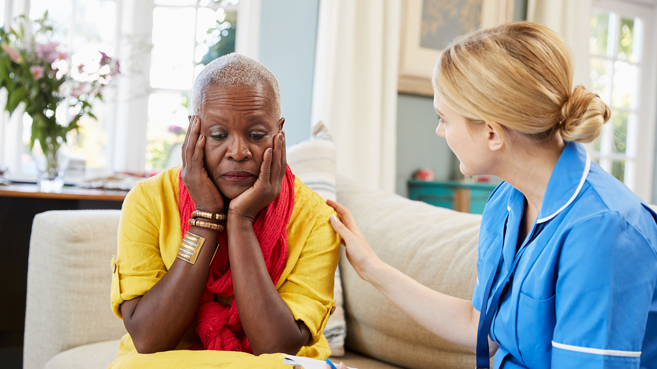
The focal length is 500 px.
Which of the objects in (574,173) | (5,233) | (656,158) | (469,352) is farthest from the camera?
(656,158)

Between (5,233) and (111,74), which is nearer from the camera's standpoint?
(5,233)

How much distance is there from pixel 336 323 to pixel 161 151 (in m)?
2.14

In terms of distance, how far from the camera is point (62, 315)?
1.40m

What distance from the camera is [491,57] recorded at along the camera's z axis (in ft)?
3.04

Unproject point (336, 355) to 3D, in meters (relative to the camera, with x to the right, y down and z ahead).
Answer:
(0.02, 0.51, 1.50)

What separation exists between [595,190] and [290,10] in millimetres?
2557

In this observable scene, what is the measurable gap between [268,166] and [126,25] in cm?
252

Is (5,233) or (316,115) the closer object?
(5,233)

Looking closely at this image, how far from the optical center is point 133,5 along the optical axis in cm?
306

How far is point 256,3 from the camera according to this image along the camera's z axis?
3178 mm

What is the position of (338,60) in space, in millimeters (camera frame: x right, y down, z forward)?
(62, -763, 3070)

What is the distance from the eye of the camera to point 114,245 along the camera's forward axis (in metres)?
1.51

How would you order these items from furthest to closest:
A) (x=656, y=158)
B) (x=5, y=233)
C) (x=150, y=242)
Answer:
(x=656, y=158) → (x=5, y=233) → (x=150, y=242)

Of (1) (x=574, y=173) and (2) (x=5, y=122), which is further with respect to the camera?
(2) (x=5, y=122)

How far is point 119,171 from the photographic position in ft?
10.2

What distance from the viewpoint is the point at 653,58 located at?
4.90 m

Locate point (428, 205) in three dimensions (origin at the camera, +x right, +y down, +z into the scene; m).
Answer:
(0.35, 0.07, 1.74)

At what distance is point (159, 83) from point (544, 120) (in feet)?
9.12

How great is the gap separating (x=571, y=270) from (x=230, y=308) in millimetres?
670

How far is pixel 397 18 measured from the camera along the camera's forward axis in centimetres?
323

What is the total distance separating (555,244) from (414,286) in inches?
17.5

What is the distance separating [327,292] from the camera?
1.12m
